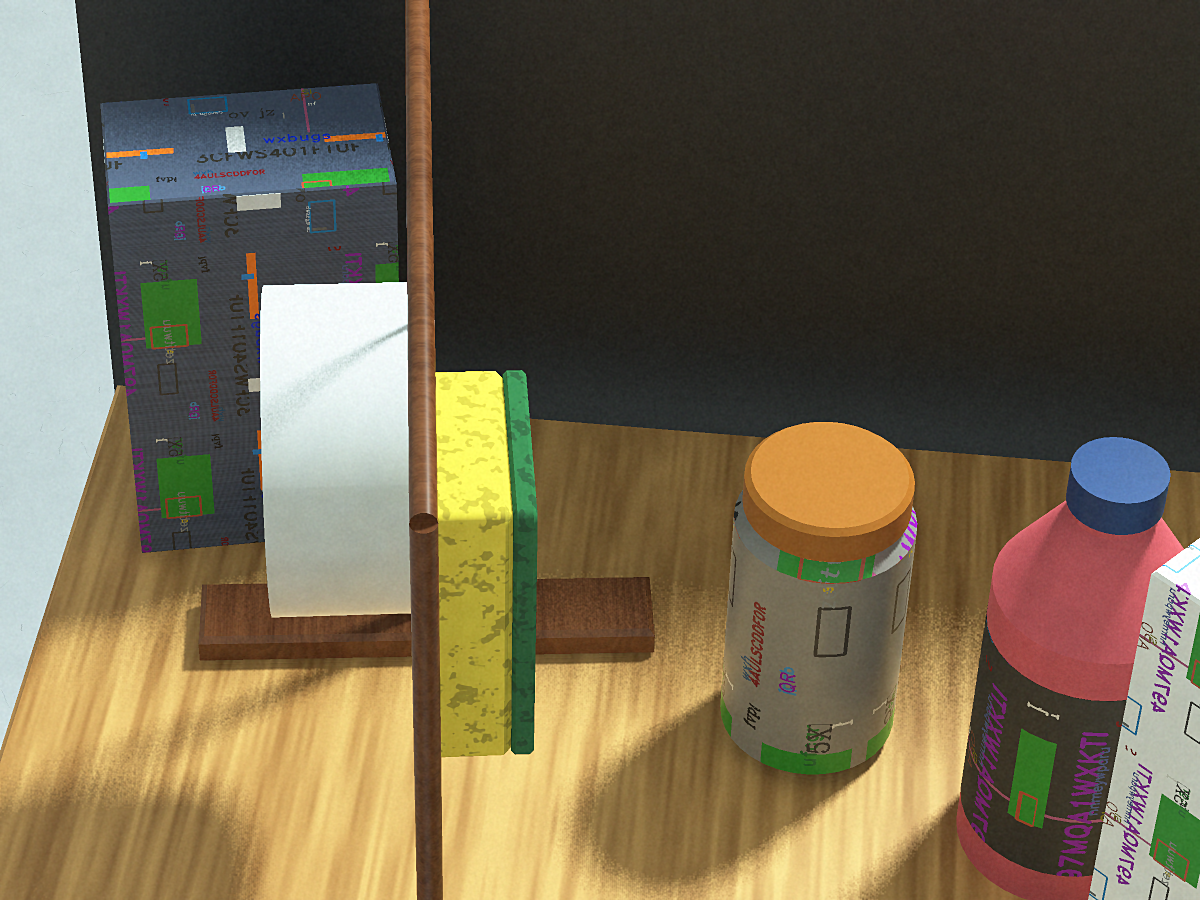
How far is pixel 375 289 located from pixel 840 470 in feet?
0.553

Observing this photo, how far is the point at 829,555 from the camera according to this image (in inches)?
39.96

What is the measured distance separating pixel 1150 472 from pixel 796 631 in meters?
0.137

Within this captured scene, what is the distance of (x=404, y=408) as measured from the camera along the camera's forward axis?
934mm

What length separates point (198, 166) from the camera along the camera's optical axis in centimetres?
107.1

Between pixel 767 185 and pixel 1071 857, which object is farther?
pixel 767 185

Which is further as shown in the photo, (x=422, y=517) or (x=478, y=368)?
(x=478, y=368)

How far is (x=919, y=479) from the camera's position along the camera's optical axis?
3.943ft

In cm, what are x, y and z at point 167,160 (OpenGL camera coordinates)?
(-14.6, 9.8, -107.4)

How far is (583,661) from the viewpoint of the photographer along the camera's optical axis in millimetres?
1126

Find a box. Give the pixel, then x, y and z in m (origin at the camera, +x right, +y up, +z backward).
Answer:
(207,265), at (-0.133, 0.062, -1.078)

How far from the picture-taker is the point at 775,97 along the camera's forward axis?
1.153 meters

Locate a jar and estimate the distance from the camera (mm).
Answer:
(818, 597), 1025 mm

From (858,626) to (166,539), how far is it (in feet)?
0.892

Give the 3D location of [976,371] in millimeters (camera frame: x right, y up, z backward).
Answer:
(145, 30, -1229)

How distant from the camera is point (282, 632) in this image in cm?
111.6

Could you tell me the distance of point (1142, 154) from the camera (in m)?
1.155

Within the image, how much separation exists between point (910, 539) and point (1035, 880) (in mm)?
119
